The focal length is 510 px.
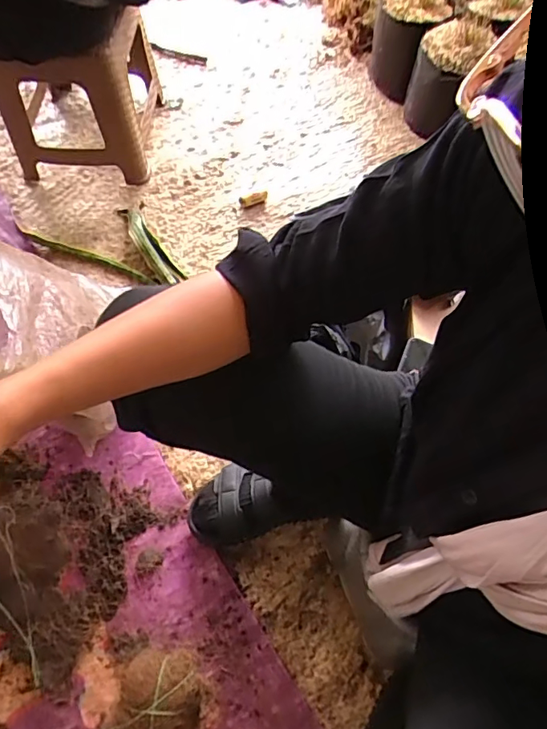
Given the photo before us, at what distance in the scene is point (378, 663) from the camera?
25.90 inches

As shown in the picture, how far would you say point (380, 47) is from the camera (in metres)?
1.059

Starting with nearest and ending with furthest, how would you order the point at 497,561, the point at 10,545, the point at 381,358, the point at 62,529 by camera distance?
the point at 497,561 < the point at 10,545 < the point at 62,529 < the point at 381,358

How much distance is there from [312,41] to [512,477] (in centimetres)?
120.6

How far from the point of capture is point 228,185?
100.6 cm

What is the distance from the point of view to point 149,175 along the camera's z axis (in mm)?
1006

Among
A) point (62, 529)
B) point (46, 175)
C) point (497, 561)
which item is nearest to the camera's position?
point (497, 561)

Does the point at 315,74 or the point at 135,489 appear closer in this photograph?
the point at 135,489

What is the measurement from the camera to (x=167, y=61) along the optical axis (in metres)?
1.154

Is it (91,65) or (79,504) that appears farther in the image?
(91,65)

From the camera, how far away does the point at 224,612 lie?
0.690 metres

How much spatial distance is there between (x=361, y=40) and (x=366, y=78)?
9.7cm

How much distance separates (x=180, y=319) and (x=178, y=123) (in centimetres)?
85.8

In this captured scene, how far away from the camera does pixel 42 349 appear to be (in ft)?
1.857

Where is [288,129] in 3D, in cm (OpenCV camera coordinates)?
(3.1, -49.5, 108.0)

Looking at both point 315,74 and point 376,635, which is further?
point 315,74

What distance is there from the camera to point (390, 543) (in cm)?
49.5

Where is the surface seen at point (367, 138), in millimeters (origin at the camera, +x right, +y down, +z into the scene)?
(199, -477, 1082)

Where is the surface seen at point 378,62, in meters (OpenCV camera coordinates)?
(0.221, -0.634, 1.079)

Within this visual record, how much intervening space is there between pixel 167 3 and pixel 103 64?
0.571 meters

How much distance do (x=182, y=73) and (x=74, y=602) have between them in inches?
42.20

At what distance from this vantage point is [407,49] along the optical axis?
1063 millimetres

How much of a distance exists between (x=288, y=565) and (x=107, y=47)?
855mm
